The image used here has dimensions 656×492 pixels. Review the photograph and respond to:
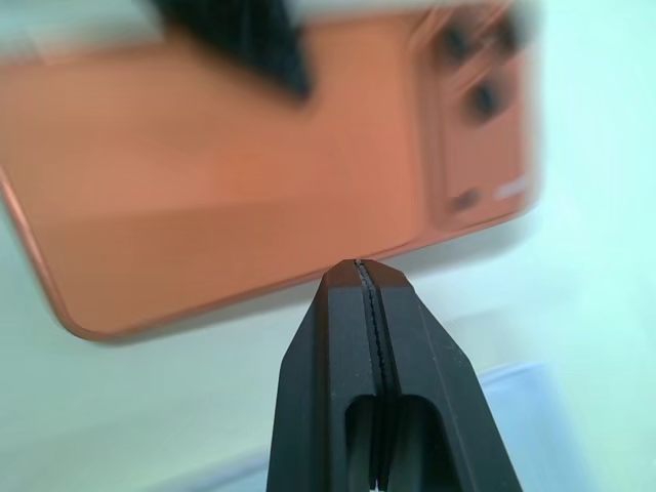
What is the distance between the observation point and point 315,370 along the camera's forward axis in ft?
0.209

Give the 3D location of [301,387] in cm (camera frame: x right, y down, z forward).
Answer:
(-0.3, 2.2, 6.3)

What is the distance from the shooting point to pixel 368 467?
63mm

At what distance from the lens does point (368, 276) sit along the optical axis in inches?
3.38

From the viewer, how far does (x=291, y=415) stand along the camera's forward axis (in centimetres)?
6.0

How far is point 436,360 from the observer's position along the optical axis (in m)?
0.064

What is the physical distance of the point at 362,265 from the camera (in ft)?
0.315

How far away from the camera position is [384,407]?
6.1 centimetres

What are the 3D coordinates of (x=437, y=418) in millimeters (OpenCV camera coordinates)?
(16, 25, 57)

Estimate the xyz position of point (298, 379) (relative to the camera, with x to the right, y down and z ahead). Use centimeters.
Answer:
(-0.4, 2.2, 6.5)

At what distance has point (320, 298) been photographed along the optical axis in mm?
78

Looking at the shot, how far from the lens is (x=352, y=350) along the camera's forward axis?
65 millimetres
